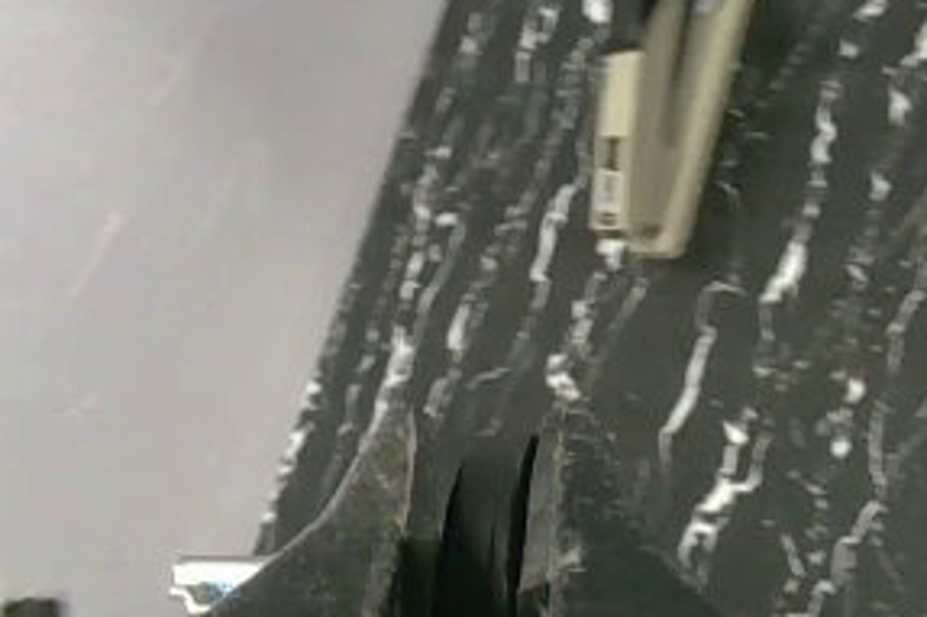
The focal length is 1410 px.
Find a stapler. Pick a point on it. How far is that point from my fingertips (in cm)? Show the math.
Where the fingertips would meet: pixel (496, 442), depth ~ 14.9 cm
Stapler: pixel (676, 27), depth ~ 63.6 cm
Forward = object depth - fingertip depth = 63.6 - 14.9 = 48.7 cm
Right of the fingertips ~ 5.6 cm
Down from the fingertips ~ -13.0 cm
Straight-line distance = sqrt(forward**2 + right**2 + down**2) = sqrt(48.7**2 + 5.6**2 + (-13.0)**2) = 50.7 cm
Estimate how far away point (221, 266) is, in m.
0.881
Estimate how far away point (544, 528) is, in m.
0.107
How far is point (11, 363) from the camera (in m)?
0.818
